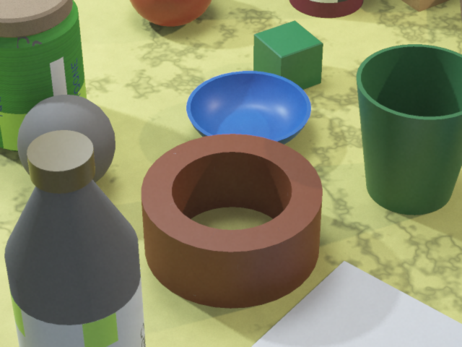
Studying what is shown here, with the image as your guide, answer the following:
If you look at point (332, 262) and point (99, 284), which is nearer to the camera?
point (99, 284)

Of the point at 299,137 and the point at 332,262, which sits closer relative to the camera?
the point at 332,262

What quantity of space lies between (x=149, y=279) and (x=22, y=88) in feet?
0.541

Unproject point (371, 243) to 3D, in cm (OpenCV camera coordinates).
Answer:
(9.2, 4.6, 78.5)

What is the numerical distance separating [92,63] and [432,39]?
0.277 m

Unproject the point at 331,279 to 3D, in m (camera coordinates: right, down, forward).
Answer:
(0.063, 0.067, 0.753)

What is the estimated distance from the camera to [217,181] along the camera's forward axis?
31.38 inches

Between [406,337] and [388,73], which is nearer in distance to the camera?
[406,337]

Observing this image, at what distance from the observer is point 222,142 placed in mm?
790

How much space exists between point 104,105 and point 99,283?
0.362 m

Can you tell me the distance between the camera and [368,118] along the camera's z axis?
76.8cm

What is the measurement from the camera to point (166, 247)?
0.730m

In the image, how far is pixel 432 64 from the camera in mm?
807

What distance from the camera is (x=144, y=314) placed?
2.416ft

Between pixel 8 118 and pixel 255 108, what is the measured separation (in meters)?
0.184

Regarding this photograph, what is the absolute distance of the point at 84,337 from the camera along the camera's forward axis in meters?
0.574

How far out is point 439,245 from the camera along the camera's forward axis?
784 millimetres

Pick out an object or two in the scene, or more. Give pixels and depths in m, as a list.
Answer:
- block [289,54]: 0.889 m
